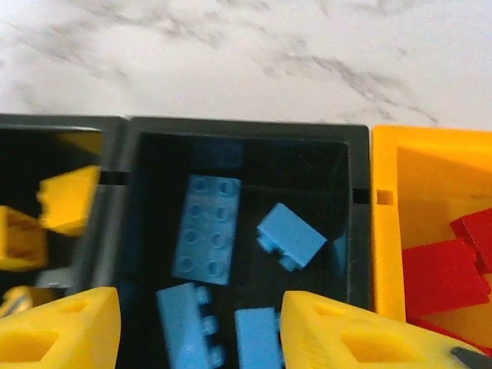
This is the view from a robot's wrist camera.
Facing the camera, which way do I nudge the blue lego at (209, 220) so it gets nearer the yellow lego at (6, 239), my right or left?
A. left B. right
B.
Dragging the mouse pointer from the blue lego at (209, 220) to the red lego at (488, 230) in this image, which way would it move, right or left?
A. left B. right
B.
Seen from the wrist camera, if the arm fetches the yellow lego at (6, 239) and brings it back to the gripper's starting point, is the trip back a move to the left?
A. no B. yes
A.
